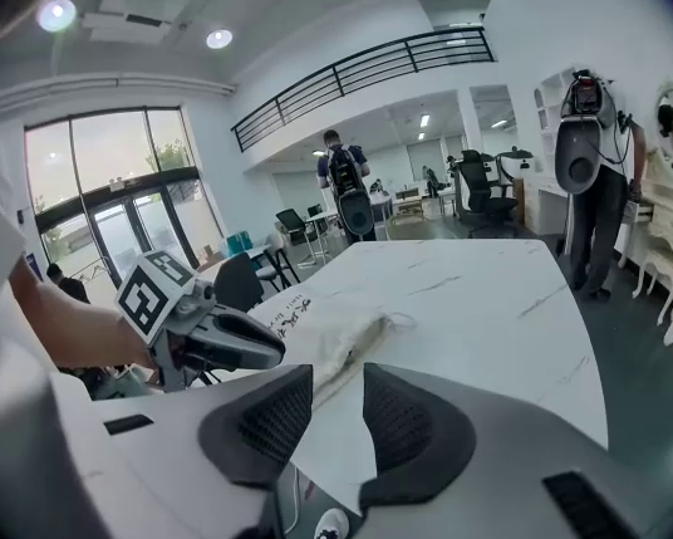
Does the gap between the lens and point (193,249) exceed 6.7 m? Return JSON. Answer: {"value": false}
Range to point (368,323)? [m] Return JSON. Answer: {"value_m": 0.31}
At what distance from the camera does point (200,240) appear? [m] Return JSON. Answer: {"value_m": 3.84}
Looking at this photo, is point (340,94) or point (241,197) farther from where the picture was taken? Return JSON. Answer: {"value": "point (241,197)"}
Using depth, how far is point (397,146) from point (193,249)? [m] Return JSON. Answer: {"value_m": 6.48}
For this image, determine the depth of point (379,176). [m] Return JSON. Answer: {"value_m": 6.03}
